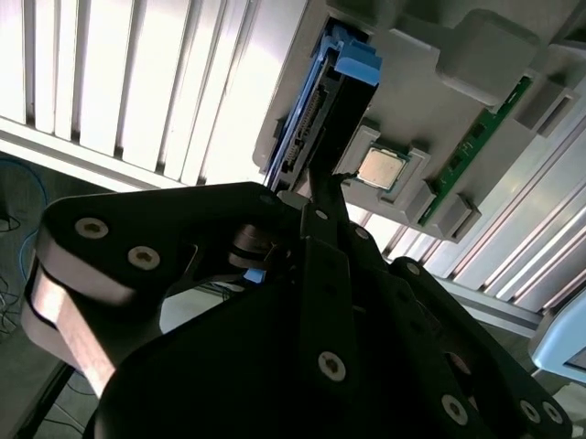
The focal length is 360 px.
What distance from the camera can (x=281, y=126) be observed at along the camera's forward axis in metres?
0.29

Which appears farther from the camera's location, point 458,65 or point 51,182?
point 51,182

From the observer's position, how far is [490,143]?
0.29 metres

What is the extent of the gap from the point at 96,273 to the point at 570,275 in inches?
17.57

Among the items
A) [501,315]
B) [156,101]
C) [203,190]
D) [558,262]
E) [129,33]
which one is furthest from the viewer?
[501,315]

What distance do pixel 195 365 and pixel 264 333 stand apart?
1.7 cm

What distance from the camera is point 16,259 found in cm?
154.2

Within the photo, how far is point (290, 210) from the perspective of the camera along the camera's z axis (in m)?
0.12

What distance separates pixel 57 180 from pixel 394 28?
140.7 cm

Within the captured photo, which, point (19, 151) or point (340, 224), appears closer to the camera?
point (340, 224)

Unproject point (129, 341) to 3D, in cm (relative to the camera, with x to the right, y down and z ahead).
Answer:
(-3.2, 2.4, 7.0)

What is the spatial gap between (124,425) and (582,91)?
0.35 m

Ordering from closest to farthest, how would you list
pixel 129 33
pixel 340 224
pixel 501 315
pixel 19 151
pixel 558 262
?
1. pixel 340 224
2. pixel 129 33
3. pixel 19 151
4. pixel 558 262
5. pixel 501 315

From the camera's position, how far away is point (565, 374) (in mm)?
402

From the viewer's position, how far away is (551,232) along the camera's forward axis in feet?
1.12

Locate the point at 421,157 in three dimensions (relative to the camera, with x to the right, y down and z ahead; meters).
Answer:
(0.106, -0.049, 0.295)

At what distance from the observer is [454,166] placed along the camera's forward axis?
0.29 meters

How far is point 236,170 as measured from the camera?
0.33 metres

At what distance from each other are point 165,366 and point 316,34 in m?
0.26

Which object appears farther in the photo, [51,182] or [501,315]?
[51,182]

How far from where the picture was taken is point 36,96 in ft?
1.01

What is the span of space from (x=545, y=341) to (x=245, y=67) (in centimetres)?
40.6

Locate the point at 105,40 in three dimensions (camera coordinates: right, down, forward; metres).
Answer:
(-0.144, -0.137, 0.279)
